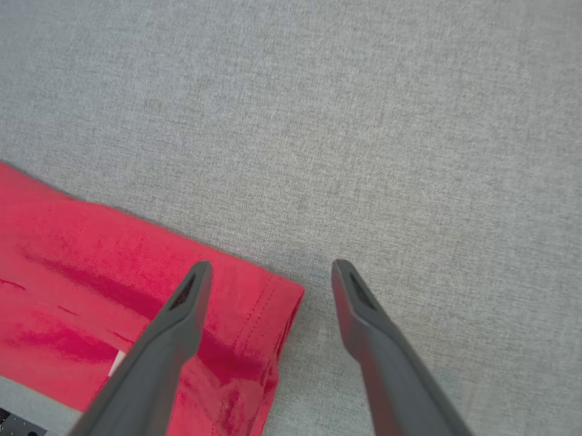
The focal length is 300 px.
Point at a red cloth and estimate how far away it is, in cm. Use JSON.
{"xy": [28, 276], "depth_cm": 15.7}
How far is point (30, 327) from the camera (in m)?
0.155
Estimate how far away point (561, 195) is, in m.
0.138
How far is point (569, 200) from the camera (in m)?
0.137
